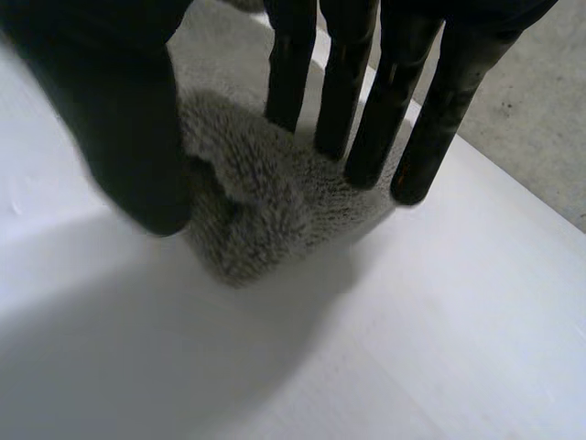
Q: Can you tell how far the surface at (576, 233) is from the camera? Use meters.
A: 0.509 metres.
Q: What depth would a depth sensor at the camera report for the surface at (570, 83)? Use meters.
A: Around 0.504 metres.
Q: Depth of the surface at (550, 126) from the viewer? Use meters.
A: 0.528 metres.
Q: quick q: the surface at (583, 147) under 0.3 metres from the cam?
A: Nope
